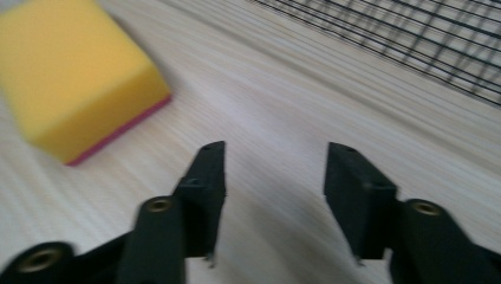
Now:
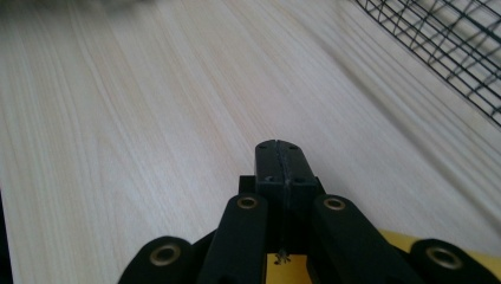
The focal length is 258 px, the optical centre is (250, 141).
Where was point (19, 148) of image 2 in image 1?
out of view
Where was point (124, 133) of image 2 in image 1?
out of view
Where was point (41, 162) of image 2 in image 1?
out of view
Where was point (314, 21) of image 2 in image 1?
out of view
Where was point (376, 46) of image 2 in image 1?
out of view
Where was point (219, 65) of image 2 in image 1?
out of view
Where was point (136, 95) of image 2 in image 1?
out of view
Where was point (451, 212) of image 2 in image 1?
[172, 17]
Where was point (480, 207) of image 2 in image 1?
[186, 11]
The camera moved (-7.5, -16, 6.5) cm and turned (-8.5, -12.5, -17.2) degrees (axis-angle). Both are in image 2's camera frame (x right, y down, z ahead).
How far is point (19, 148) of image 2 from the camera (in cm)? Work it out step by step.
Match in image 1: out of view, so can't triangulate
Depth by eye ≈ 17.4 cm
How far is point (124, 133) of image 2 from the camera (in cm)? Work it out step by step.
Match in image 1: out of view, so can't triangulate
Depth by eye ≈ 16.3 cm
